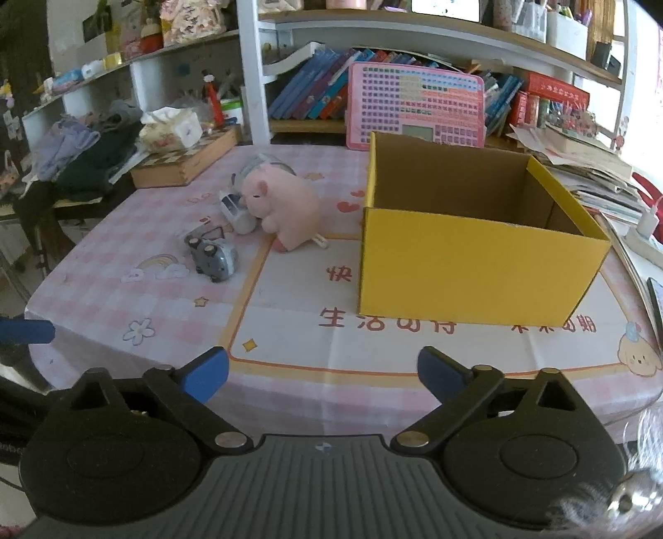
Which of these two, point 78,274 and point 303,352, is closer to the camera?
point 303,352

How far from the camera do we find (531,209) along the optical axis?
1.141 ft

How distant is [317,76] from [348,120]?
16.0cm

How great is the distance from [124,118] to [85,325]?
580mm

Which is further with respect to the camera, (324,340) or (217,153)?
(217,153)

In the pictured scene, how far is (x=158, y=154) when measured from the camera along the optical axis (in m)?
0.60

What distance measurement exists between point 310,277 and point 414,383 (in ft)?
0.54

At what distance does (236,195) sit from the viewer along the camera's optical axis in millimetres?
434

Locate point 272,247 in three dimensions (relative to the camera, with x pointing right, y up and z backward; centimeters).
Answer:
(-6.1, 3.5, -38.8)

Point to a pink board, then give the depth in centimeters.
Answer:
[417,112], 60.2 centimeters

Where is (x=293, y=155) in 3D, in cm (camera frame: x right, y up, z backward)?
(-5.9, 26.1, -63.8)

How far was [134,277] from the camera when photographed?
1.166 feet

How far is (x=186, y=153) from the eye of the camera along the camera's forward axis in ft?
1.86

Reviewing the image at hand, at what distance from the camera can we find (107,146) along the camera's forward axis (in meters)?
0.57

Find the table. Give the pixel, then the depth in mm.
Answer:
[289, 357], 267 mm

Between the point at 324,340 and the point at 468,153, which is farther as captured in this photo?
the point at 468,153

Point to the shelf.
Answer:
(373, 28)

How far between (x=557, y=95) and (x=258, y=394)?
0.95 m

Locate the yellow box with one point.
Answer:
[476, 265]

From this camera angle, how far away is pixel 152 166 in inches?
21.33

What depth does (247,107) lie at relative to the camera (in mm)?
719
